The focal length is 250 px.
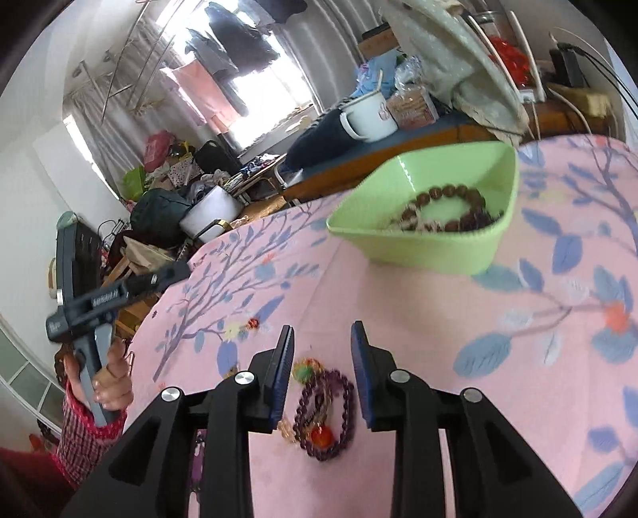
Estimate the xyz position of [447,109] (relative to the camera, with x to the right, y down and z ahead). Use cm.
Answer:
(21.9, -28.0, 31.1)

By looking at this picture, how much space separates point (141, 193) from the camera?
1.82 m

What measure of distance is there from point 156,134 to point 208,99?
1.09 meters

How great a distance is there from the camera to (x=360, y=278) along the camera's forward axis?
0.24 metres

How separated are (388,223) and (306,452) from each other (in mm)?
243

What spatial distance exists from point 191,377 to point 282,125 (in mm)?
1971

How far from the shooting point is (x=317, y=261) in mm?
300

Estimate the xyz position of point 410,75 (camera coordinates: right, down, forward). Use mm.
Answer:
(155, -340, 300)

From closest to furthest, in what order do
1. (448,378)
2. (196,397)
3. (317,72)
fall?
1. (196,397)
2. (448,378)
3. (317,72)

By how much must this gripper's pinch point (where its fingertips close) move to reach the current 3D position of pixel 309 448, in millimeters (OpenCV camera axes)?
(-9, 80, 3)

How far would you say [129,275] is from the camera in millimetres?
1258

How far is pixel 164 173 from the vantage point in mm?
1926

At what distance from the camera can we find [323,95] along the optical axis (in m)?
1.28

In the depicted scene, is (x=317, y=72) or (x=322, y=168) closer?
(x=322, y=168)

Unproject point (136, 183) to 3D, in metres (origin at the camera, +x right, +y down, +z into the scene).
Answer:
(-1.835, -0.876, 1.802)

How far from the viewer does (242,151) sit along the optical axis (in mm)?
1929

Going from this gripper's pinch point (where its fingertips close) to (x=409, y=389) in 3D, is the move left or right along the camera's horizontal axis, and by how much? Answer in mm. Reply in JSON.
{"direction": "right", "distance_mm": 28}

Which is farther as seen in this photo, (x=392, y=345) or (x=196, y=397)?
(x=392, y=345)

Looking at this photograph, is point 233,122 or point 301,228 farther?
point 233,122

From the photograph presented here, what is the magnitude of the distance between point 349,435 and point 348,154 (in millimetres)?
448

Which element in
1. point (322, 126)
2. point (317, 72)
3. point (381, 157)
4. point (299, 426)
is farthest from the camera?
point (317, 72)

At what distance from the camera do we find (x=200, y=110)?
1348 mm

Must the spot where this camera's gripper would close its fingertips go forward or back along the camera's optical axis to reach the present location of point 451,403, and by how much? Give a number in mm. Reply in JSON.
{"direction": "back", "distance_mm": 64}

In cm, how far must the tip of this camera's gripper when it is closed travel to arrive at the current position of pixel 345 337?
7.1

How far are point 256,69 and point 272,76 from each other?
0.41m

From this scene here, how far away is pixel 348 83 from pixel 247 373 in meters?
1.61

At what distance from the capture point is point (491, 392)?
0.10 metres
